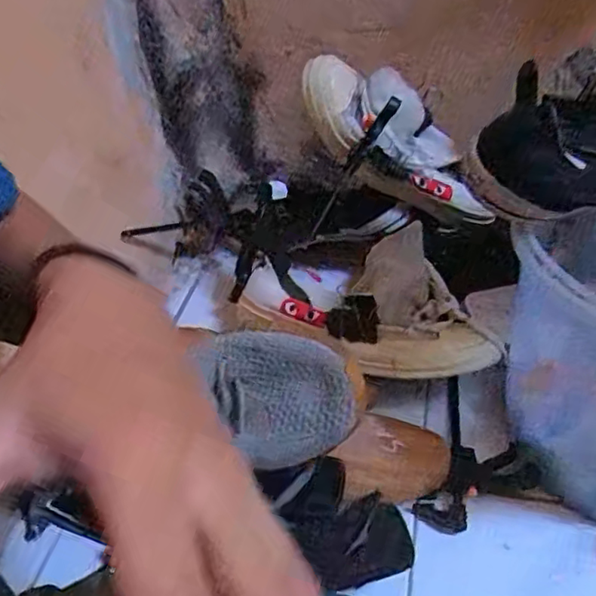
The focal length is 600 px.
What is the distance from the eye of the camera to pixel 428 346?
542 mm

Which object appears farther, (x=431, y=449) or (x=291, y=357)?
(x=431, y=449)

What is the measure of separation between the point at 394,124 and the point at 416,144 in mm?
99

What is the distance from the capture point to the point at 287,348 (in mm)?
448

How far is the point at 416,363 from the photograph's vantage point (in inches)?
21.55

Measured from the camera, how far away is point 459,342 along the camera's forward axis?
0.540m

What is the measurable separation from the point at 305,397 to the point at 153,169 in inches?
16.11

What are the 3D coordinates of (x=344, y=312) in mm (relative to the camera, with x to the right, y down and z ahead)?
(45, 14, 580)

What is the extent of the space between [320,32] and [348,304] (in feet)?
1.227

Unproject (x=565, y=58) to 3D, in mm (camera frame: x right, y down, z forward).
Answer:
(317, -284, 713)

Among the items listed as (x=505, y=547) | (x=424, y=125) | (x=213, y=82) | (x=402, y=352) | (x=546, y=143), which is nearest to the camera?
(x=546, y=143)

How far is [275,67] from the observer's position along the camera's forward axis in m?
0.793

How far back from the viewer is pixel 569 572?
464 mm

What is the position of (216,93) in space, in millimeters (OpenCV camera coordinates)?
(-109, -274, 806)

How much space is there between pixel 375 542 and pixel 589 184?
30.9 centimetres

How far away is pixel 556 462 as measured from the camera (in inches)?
19.84

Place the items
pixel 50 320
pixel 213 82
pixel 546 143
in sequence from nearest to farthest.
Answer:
pixel 50 320
pixel 546 143
pixel 213 82

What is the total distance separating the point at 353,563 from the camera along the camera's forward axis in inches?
17.23

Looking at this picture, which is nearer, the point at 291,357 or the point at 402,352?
the point at 291,357

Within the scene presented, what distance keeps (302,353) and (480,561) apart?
0.727 feet

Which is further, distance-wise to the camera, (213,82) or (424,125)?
(213,82)

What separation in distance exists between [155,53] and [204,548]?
68.7 cm

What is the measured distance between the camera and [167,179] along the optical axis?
765mm
